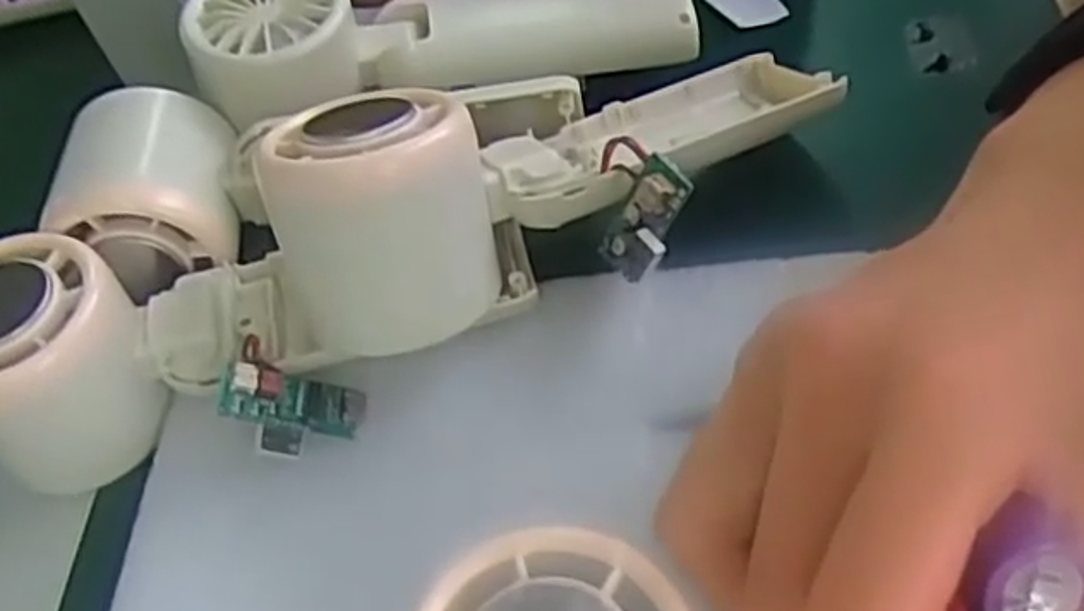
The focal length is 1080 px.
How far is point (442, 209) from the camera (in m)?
0.265
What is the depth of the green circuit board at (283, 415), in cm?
28.8
